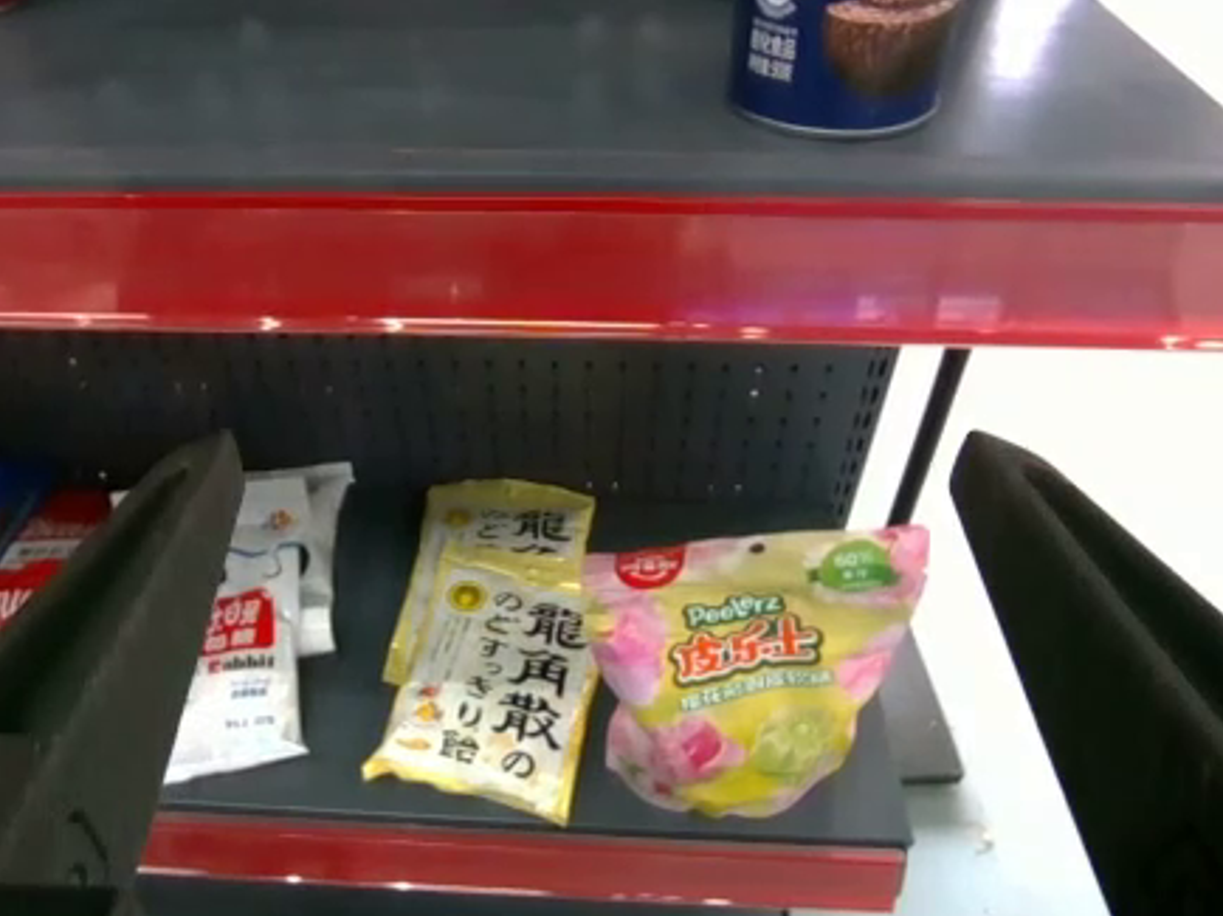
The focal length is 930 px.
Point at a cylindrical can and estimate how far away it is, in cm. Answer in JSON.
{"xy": [841, 46], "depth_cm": 25.6}
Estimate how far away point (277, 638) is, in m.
0.628
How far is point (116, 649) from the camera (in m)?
0.088
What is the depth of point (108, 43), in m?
0.365
